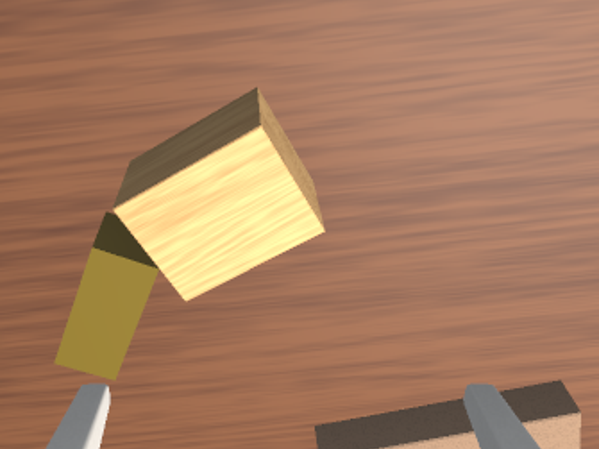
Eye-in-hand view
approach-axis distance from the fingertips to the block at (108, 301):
0.084 m.
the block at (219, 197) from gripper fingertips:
0.076 m.
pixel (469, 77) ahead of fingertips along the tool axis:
0.113 m.
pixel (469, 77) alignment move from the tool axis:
Right by 0.070 m / up by 0.046 m.
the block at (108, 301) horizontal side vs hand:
Left.
